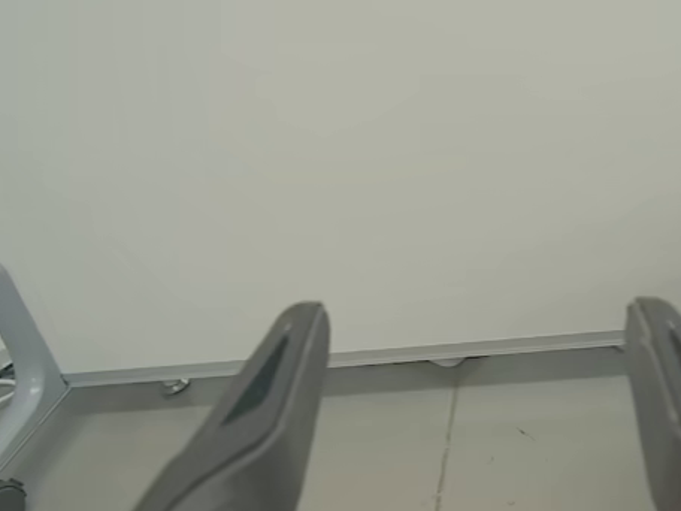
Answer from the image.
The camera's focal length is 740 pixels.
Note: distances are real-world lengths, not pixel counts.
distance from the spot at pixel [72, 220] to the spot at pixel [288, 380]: 799mm
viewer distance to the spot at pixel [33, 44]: 744mm
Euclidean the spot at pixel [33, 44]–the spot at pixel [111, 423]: 479mm
